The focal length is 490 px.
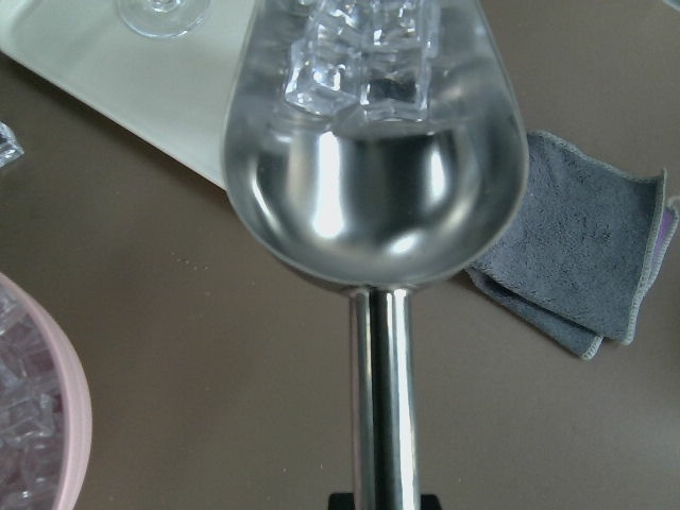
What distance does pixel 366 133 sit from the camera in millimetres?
156

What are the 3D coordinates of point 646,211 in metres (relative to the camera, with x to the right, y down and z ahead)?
(0.223, -0.030, 0.359)

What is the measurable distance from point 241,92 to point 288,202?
3.9 centimetres

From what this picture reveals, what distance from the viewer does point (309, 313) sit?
0.333m

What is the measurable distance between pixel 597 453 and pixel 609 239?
0.147 m

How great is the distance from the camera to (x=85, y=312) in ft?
1.064

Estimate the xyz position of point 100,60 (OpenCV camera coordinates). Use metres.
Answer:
(-0.178, -0.143, 0.363)

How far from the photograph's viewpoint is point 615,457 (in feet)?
1.063

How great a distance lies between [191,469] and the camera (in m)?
0.307

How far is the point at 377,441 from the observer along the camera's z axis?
0.108 m

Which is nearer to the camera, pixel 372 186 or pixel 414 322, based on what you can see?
pixel 372 186

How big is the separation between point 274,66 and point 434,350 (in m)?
0.230

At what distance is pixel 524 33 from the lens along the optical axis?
395 mm

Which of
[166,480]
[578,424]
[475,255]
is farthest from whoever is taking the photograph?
[578,424]

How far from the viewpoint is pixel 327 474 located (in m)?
0.311

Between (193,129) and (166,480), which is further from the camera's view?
(193,129)

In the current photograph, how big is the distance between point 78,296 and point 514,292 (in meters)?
0.296

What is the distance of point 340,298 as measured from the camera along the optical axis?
0.336 metres

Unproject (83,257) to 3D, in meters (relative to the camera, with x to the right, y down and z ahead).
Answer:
(-0.175, 0.003, 0.332)

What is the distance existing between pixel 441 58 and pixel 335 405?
9.08 inches

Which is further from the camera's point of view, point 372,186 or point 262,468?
point 262,468

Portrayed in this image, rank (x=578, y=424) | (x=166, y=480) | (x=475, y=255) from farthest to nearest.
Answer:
(x=578, y=424) > (x=166, y=480) > (x=475, y=255)

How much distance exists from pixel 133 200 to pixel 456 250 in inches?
10.58
